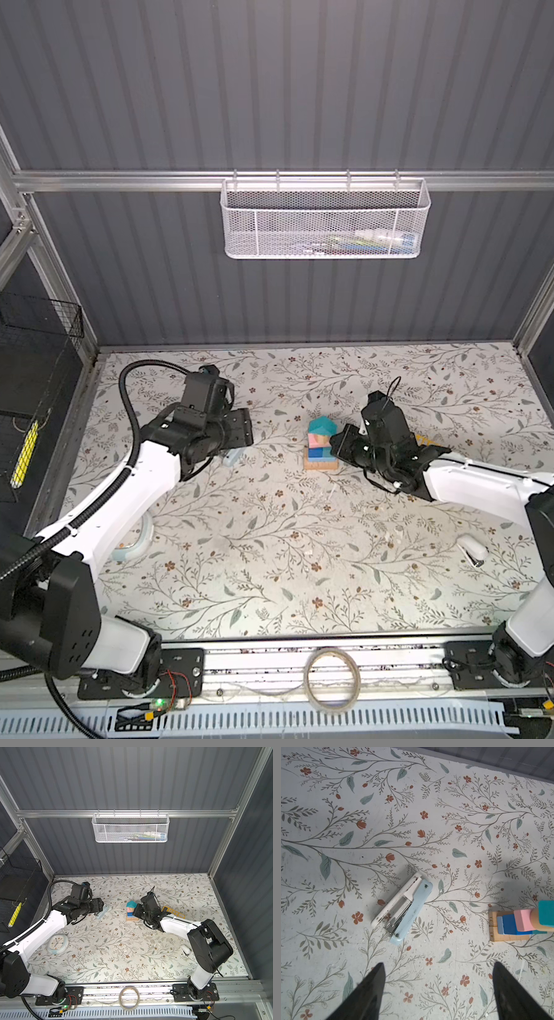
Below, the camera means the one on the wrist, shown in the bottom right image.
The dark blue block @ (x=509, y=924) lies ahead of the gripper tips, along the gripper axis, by 132 millimeters.
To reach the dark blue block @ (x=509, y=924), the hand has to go right.
